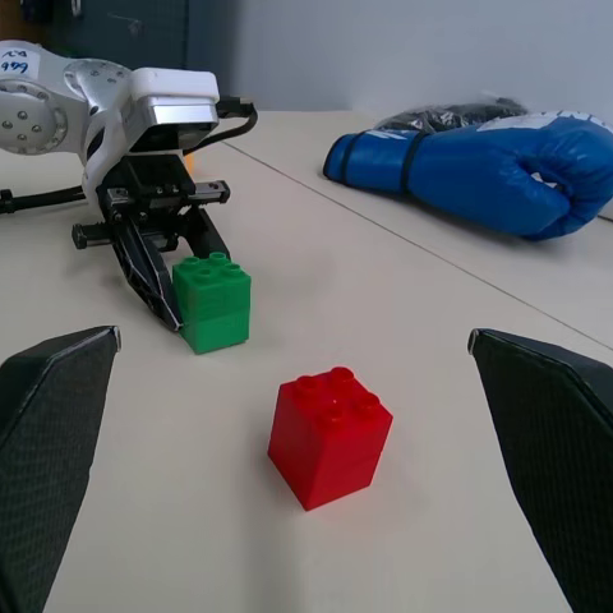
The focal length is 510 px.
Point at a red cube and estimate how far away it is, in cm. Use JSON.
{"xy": [331, 433], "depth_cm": 17.4}
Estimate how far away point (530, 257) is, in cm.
43.4
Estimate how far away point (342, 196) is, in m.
0.52
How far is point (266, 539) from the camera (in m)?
0.18
